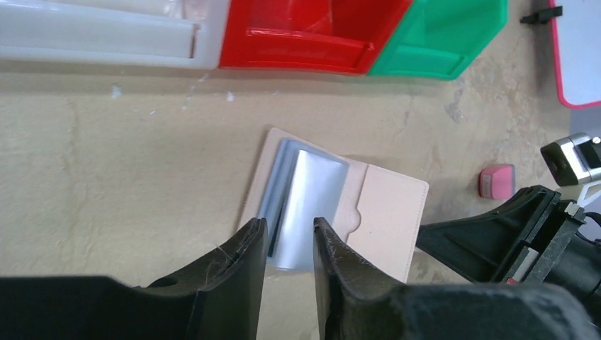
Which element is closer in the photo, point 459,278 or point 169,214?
point 169,214

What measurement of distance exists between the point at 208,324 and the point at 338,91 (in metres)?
0.24

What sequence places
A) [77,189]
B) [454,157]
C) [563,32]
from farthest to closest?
[563,32], [454,157], [77,189]

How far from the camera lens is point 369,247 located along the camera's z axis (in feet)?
0.86

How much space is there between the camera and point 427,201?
34.6 cm

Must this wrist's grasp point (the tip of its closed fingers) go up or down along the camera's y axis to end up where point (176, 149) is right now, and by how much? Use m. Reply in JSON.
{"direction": "up", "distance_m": 0.040}

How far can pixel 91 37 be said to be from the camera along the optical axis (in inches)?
5.72

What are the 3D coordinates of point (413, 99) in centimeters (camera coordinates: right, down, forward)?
(11.5, -7.8, 32.2)

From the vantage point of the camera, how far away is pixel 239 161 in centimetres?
22.7

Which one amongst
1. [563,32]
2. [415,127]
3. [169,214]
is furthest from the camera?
[563,32]

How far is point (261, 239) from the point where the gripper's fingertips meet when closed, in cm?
3.3

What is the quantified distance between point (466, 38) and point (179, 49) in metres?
0.26

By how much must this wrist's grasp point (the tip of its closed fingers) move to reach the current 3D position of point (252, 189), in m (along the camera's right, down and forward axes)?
(-0.033, -0.012, 0.086)

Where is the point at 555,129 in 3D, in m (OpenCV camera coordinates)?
(0.430, -0.074, 0.516)

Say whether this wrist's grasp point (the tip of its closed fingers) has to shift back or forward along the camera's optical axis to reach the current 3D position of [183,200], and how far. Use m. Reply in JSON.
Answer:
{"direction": "forward", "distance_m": 0.060}

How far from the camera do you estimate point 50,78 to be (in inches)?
6.56

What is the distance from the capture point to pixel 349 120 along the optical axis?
279mm

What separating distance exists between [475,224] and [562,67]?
0.32 m

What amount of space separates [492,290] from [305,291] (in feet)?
0.83

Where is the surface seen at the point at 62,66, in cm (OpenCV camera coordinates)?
(-13.6, -6.0, 16.9)

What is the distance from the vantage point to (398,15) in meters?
0.20

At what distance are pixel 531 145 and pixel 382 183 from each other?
356 millimetres

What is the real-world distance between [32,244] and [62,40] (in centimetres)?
11.2

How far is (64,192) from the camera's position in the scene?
0.17 m

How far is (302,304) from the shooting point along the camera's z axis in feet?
0.88

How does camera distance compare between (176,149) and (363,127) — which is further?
(363,127)

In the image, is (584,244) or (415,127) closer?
(584,244)
